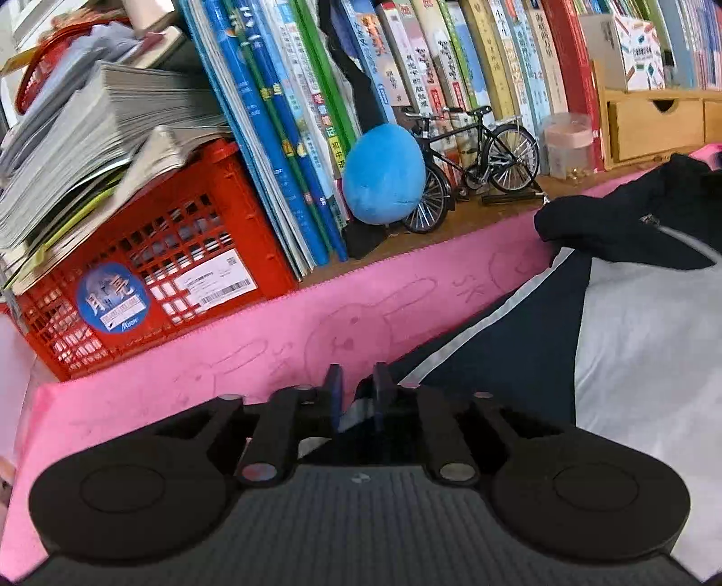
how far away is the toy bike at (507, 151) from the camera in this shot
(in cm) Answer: 27.3 cm
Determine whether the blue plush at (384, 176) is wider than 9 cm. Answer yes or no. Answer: no
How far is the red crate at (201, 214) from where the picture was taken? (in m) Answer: 0.239 m
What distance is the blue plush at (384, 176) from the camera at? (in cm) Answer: 22.8 cm
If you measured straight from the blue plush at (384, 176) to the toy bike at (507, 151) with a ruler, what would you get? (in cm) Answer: 13.7 cm
